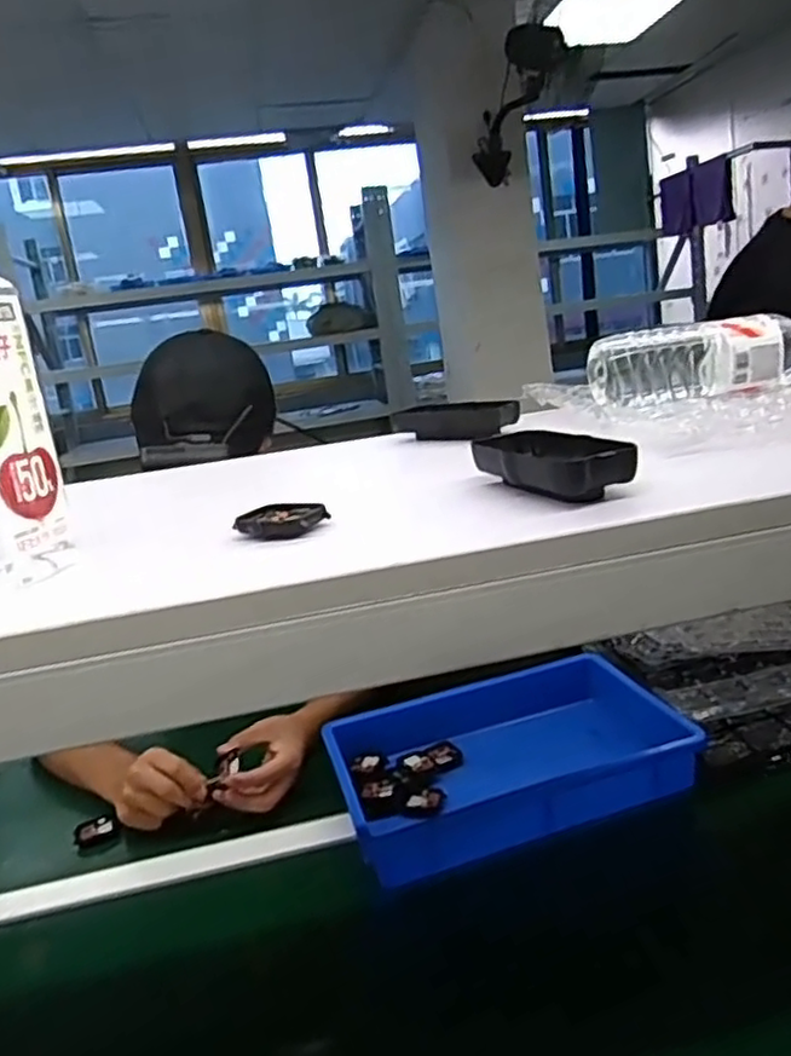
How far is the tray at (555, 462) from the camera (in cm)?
43.4
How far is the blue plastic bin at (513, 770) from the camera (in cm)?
84.6
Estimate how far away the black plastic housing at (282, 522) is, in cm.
41.9
